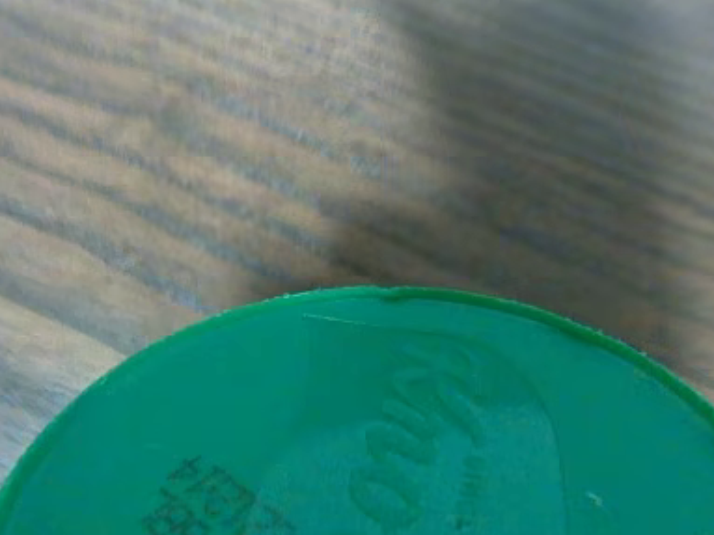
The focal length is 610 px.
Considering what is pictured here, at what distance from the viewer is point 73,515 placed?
6.2cm

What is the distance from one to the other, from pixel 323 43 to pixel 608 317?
0.315ft

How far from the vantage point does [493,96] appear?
149mm

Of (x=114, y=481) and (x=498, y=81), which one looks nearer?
(x=114, y=481)

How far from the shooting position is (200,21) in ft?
0.492

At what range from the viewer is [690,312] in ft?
0.463

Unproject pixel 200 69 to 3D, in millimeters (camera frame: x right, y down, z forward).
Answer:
(-38, -48, 147)

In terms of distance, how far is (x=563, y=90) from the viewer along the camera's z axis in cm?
15.0

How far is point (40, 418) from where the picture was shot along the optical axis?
0.433ft

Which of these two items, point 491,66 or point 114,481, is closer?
point 114,481

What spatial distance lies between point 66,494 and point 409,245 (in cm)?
9.3

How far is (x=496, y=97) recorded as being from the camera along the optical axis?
0.149 metres

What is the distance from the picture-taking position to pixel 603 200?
14.5cm

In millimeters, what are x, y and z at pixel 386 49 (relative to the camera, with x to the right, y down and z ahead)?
(8, -55, 150)

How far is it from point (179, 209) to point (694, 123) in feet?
0.425

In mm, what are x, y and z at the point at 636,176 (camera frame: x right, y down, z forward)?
(70, -23, 147)

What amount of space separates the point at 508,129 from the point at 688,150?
4.7 centimetres

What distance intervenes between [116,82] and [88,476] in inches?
4.28

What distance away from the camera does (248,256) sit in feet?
0.458

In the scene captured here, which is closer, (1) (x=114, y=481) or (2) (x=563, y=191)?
(1) (x=114, y=481)

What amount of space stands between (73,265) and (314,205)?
0.055m
